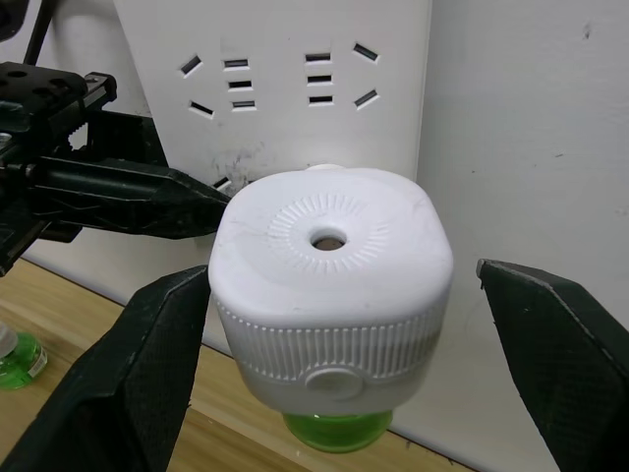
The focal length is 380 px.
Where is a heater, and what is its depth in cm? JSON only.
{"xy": [332, 274], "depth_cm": 8.3}
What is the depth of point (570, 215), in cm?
17.8
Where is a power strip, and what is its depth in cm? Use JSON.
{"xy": [284, 88], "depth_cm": 11.4}
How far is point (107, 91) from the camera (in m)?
0.156
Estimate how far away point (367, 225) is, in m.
0.094
